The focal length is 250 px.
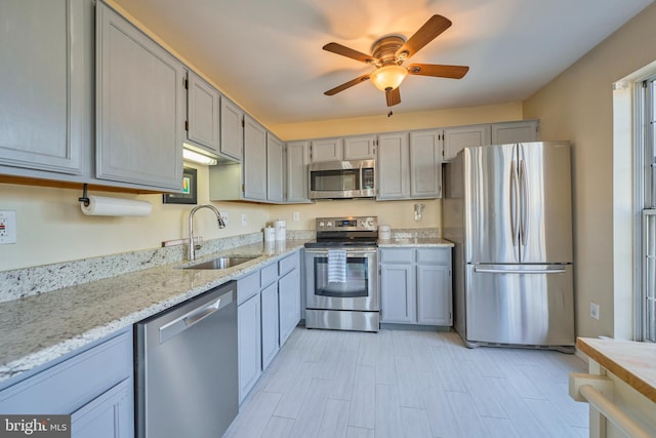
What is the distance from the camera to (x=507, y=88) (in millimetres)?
2627

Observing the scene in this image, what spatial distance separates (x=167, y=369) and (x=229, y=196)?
58.9 inches

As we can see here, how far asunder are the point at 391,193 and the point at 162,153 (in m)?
2.32

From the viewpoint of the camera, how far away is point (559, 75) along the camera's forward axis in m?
2.36

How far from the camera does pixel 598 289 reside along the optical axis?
1.96 m

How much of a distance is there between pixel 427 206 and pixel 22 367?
3.32 metres

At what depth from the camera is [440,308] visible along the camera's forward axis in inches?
104

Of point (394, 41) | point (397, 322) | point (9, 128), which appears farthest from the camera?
point (397, 322)

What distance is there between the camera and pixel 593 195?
6.54 ft

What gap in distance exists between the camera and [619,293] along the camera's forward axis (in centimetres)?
180

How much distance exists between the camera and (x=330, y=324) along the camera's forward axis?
274 cm

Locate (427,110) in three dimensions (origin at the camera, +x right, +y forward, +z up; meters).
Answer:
(1.24, 3.15, 1.35)

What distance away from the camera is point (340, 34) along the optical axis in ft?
5.82

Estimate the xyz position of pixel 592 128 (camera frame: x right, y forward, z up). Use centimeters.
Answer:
(209, 200, 71)

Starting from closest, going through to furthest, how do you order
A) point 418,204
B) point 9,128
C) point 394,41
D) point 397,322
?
1. point 9,128
2. point 394,41
3. point 397,322
4. point 418,204

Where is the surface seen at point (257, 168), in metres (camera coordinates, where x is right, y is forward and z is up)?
(-0.70, 2.52, 0.50)

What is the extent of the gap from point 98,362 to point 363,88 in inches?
107

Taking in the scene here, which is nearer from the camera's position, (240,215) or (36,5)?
(36,5)

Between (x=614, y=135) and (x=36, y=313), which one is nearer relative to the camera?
(x=36, y=313)

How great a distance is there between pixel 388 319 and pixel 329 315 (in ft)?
2.09

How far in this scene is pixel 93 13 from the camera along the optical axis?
3.50ft

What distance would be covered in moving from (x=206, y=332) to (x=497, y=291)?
2.36 meters

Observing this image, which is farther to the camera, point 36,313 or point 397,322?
point 397,322
